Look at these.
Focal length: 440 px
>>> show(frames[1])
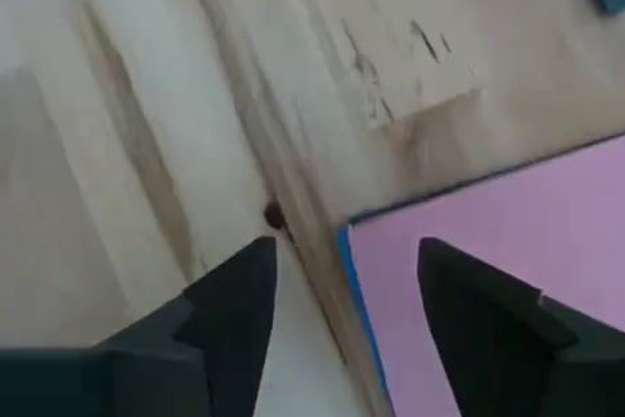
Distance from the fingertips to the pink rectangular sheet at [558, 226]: 7.1 centimetres.
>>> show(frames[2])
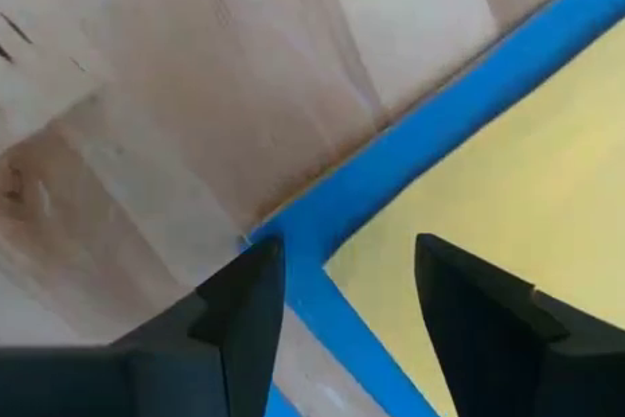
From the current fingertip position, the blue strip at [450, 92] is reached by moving 2.6 centimetres to the right, 3.8 centimetres up and 2.1 centimetres forward.
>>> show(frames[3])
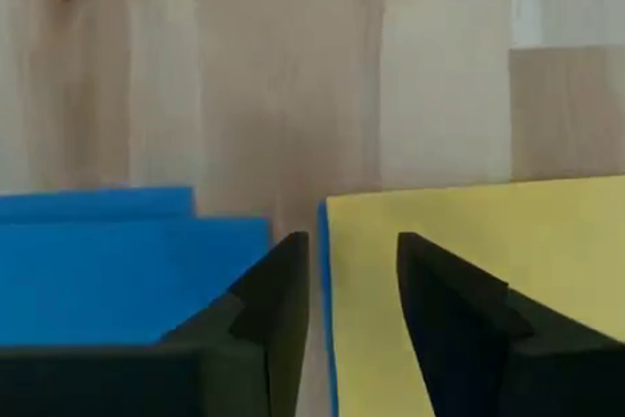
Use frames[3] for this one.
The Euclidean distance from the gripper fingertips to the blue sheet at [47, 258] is 7.9 centimetres.
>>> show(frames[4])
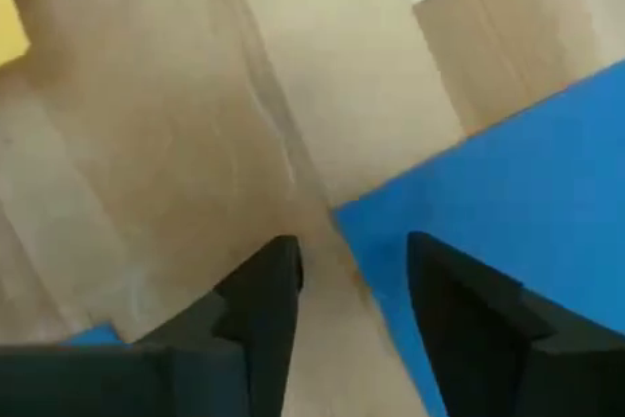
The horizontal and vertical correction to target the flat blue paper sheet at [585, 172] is 5.7 centimetres to the right and 2.1 centimetres up.
